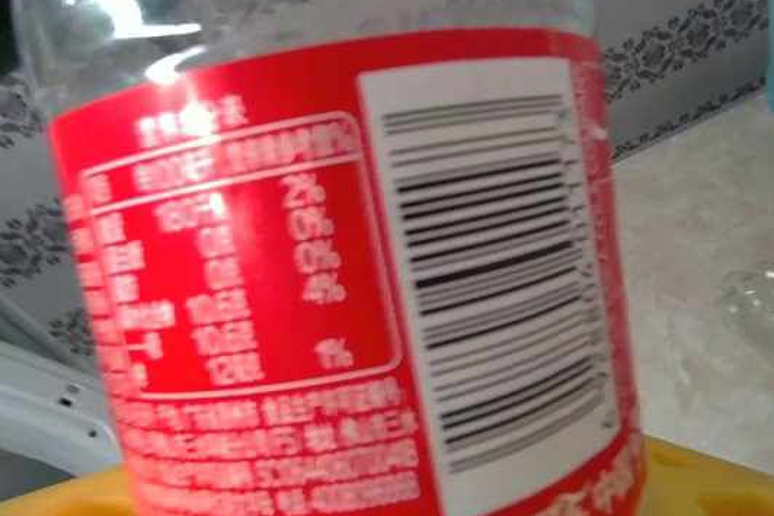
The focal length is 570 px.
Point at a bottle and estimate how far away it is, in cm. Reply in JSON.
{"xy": [320, 102], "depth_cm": 5.3}
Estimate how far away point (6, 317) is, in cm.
64.7
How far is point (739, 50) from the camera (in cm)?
72.0
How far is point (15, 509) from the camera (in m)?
0.067
